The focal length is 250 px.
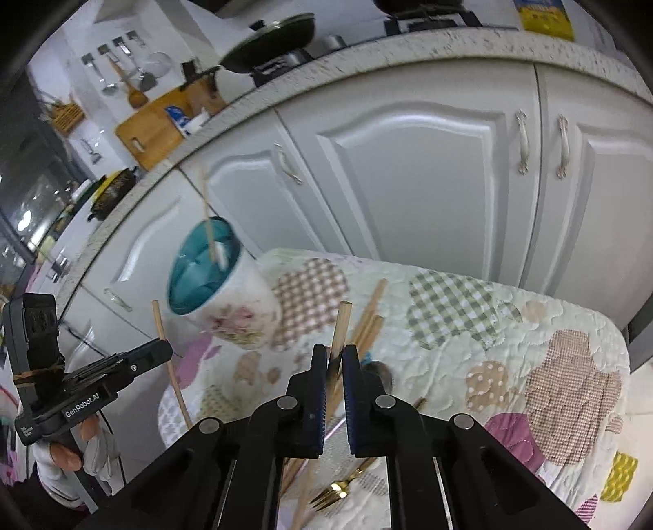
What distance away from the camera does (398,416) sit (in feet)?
0.23

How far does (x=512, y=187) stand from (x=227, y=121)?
547mm

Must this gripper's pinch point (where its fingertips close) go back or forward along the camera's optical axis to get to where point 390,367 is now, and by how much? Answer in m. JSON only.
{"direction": "forward", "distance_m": 0.105}

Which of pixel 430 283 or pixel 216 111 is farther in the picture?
pixel 216 111

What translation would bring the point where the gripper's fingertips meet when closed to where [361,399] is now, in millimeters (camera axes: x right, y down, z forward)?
(10, 3, -47)

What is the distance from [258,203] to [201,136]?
0.25 metres

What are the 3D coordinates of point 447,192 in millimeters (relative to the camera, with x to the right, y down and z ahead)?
(211, -172, 389)

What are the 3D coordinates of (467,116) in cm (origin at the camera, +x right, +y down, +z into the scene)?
(20.0, -24.9, 25.8)

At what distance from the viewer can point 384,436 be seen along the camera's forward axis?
0.07 m

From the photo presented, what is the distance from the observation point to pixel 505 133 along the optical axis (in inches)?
9.64

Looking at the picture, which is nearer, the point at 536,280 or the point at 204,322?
the point at 204,322

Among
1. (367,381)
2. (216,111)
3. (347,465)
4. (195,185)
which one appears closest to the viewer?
(367,381)

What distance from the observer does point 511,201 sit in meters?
0.33

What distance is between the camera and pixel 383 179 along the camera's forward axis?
16.93 inches

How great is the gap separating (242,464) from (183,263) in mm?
313

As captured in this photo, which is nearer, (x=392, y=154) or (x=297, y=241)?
(x=392, y=154)

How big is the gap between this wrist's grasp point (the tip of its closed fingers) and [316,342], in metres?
0.16

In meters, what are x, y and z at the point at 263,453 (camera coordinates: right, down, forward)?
(-0.018, 0.044, 0.056)

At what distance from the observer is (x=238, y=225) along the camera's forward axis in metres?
0.79

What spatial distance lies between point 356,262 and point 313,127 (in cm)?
27.0

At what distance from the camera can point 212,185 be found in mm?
652

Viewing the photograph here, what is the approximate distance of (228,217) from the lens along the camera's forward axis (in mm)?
775

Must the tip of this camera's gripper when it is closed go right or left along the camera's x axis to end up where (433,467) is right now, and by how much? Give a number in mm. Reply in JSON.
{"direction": "right", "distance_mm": 25}

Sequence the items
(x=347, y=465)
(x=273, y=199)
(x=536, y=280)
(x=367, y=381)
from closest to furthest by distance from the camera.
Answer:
(x=367, y=381) → (x=347, y=465) → (x=536, y=280) → (x=273, y=199)

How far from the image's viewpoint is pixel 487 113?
0.23 metres

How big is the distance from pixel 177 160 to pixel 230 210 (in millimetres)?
247

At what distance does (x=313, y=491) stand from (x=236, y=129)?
0.62 meters
